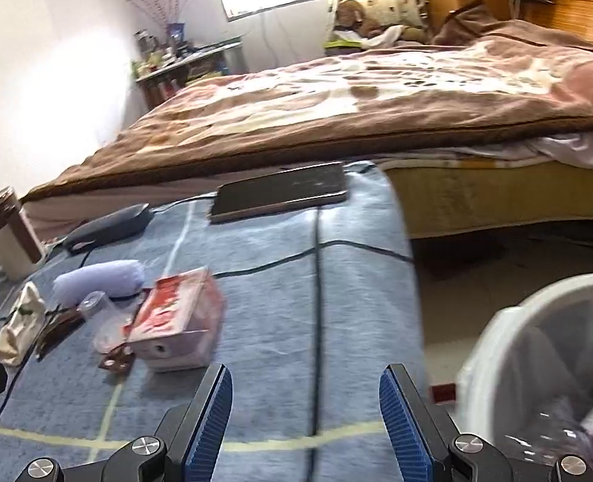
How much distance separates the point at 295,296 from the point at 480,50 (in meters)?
1.65

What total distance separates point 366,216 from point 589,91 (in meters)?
0.82

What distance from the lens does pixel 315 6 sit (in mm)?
2339

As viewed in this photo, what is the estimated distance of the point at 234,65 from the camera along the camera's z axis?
2414mm

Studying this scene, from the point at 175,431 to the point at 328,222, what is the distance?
26.8cm

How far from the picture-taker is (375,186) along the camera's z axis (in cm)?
39.1

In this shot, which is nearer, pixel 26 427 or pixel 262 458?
pixel 262 458

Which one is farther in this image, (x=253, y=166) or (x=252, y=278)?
(x=253, y=166)

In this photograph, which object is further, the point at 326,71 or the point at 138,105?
the point at 138,105

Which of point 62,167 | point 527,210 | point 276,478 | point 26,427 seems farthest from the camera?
point 62,167

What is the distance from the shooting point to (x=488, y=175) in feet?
2.18

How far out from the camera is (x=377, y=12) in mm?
2265

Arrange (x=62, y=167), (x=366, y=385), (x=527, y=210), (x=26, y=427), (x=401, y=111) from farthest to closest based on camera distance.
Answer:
(x=62, y=167) > (x=401, y=111) > (x=527, y=210) > (x=26, y=427) > (x=366, y=385)

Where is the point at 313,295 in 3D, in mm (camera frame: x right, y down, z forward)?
(12, 39, 263)

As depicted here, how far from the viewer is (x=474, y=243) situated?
102.0cm

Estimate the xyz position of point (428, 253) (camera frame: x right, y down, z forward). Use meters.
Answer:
(0.387, 0.031, 1.047)

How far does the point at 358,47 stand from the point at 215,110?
1.42 meters

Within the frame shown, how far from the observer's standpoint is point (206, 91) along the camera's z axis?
1679mm

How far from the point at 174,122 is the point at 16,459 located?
1196mm

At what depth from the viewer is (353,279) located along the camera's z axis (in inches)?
10.28

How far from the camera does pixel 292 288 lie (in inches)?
10.99

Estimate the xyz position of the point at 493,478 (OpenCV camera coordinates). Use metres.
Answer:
(0.041, 0.048, 0.057)

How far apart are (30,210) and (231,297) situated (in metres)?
0.81
